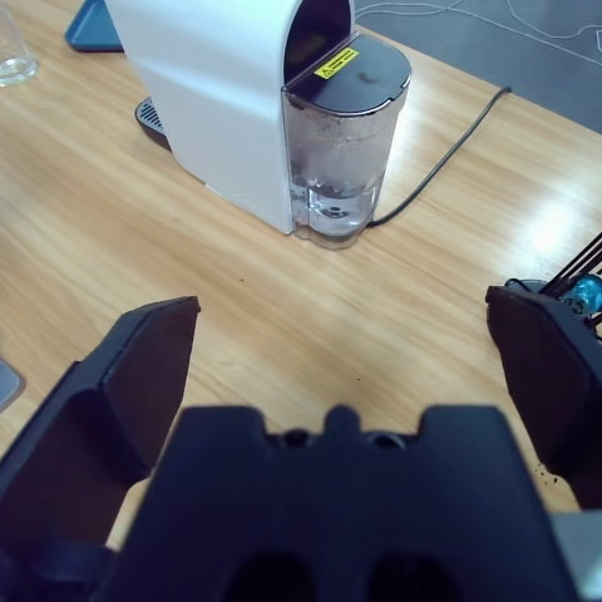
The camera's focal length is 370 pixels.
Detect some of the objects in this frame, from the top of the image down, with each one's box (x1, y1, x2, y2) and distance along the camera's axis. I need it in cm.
1. white coffee machine: [107, 0, 410, 248]; 28.5 cm
2. blue tray: [65, 0, 123, 53]; 57.2 cm

